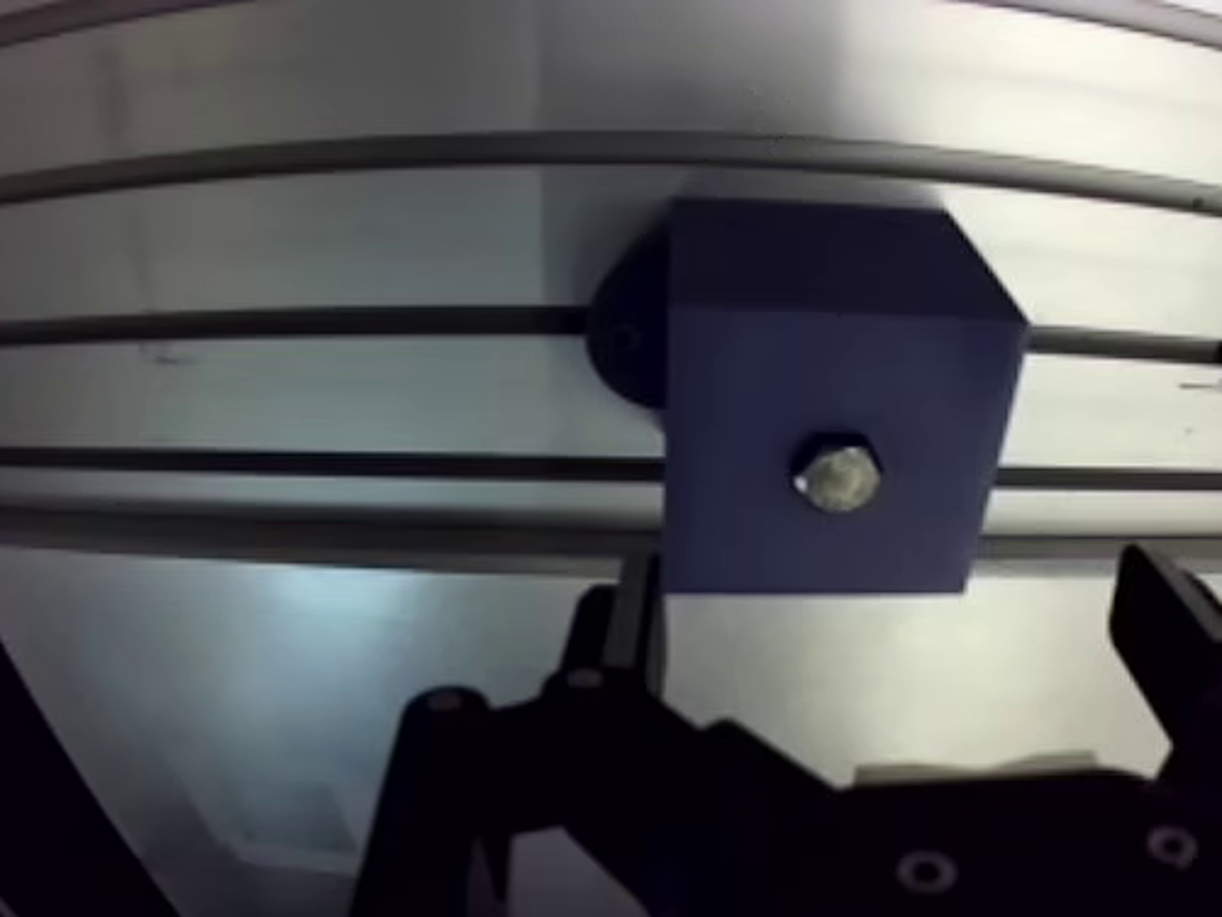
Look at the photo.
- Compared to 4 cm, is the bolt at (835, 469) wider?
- no
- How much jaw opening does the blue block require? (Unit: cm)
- 7.3 cm
